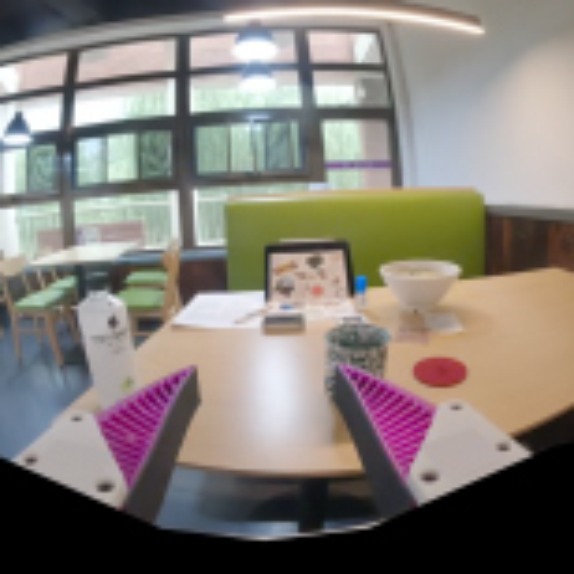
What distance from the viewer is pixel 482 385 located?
405mm

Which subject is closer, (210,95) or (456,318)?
(456,318)

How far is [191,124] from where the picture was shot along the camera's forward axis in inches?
113.27

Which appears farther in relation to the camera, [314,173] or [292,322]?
[314,173]

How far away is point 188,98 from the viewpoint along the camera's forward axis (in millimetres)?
2791

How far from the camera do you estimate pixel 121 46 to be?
2.466 metres

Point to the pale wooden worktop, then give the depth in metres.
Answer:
(519, 333), 0.530 metres

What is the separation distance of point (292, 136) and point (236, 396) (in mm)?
3098

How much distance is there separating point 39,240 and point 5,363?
1618 millimetres

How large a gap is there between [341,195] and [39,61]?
12.651 ft

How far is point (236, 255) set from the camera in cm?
152.0

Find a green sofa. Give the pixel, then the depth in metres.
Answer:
(352, 225), 1.476 metres

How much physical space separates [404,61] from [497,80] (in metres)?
1.704

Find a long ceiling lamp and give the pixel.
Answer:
(352, 16)

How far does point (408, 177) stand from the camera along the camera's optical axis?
9.925 ft

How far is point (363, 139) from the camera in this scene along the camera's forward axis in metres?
3.096

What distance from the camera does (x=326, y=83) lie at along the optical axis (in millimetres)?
2914

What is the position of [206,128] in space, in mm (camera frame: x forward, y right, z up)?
(2911, -796, 1570)

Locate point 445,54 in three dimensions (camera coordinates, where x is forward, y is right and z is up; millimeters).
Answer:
(1753, 1250, 1687)

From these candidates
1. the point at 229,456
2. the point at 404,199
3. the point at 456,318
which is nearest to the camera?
the point at 229,456
